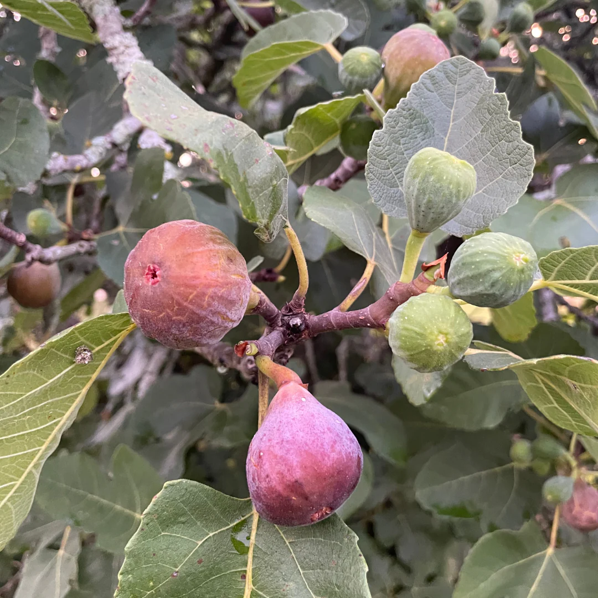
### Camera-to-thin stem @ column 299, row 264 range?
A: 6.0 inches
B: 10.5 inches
B

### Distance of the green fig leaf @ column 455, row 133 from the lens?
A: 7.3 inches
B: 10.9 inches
B

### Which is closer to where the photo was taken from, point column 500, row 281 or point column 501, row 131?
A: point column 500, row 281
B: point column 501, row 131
A

